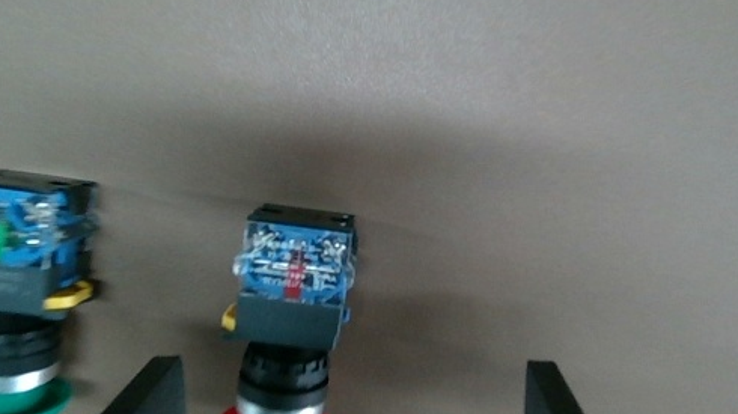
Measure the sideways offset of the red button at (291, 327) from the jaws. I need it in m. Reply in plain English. For the fingers to line up with the red button at (291, 327), the hand should shift 0.022 m left.
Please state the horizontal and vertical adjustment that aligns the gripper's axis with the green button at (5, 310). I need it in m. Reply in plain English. The end effector points straight at the green button at (5, 310) after shifting 0.106 m left and 0.015 m up.
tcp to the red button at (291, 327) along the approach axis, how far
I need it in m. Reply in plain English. The remaining forward travel before the fingers are even with the red button at (291, 327) is 0.016 m.
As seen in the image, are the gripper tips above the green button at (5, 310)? No.
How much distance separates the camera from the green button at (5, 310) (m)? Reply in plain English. From where the picture was taken, the green button at (5, 310) is about 0.171 m away.
